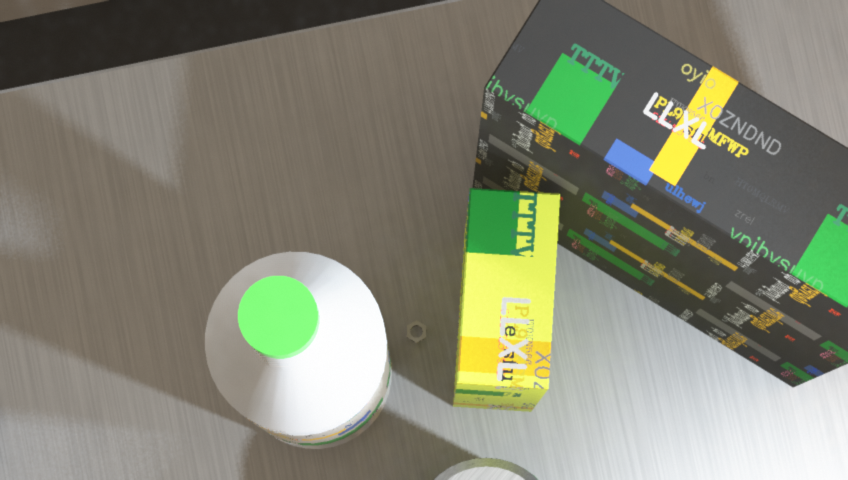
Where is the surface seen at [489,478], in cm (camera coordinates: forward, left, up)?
(108.4, -2.9, -10.6)

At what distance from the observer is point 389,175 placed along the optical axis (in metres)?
1.225

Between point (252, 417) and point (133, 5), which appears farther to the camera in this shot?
point (133, 5)

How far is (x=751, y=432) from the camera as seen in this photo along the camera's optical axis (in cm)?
120.8

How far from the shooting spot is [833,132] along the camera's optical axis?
1.227 meters

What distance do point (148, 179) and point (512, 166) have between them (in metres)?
0.229

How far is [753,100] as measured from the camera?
94.4 centimetres

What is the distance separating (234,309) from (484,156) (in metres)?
0.158

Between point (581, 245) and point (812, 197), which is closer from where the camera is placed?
point (812, 197)

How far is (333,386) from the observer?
1.000 metres

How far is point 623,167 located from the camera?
94.0 cm

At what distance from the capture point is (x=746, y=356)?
1.203m

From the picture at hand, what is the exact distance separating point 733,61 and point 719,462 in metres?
0.202

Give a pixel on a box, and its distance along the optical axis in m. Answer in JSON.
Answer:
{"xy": [506, 299], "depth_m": 1.037}

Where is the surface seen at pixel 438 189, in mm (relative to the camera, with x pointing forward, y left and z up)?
(1224, -7, 25)

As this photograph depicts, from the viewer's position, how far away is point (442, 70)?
4.040 feet

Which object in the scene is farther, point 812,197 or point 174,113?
point 174,113

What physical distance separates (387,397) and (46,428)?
0.170 metres
